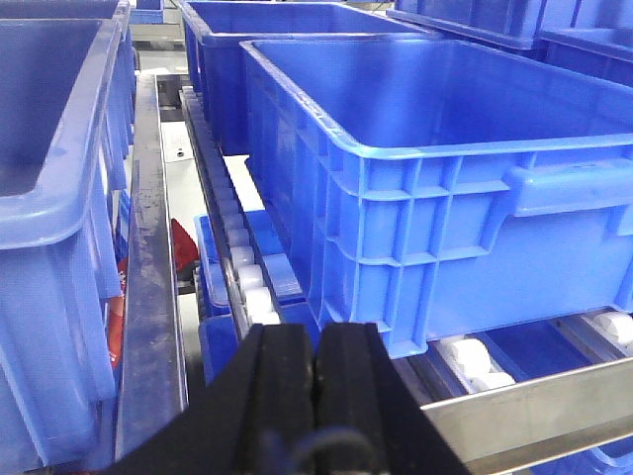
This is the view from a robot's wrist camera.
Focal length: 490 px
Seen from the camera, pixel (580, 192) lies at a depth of 31.0 cm.
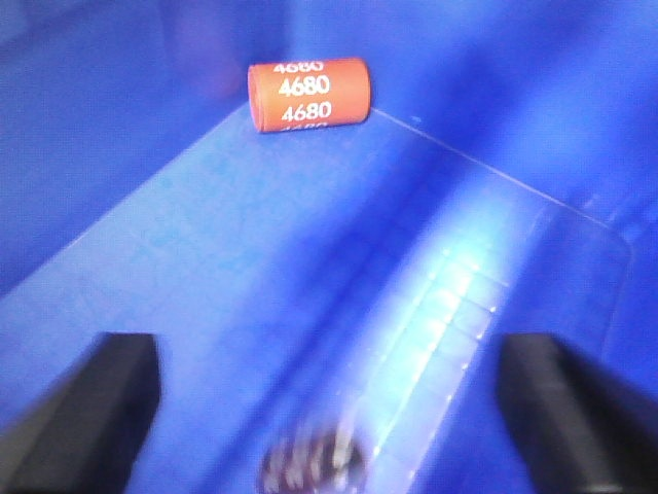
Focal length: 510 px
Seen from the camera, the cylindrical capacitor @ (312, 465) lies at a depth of 26.1 cm.
